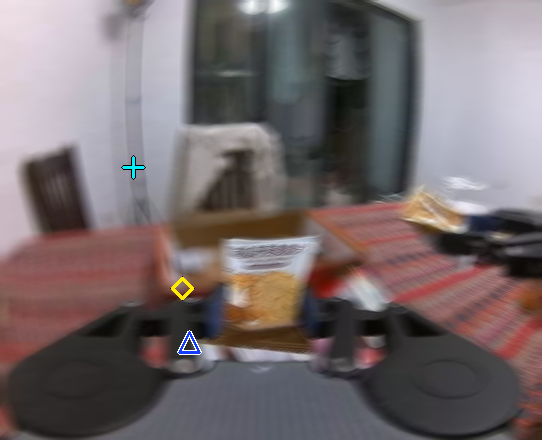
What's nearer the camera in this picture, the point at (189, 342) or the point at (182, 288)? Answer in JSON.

{"value": "point at (189, 342)"}

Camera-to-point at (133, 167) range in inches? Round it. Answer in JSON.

{"value_in": 64}

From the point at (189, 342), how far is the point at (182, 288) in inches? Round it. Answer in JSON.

{"value_in": 11}

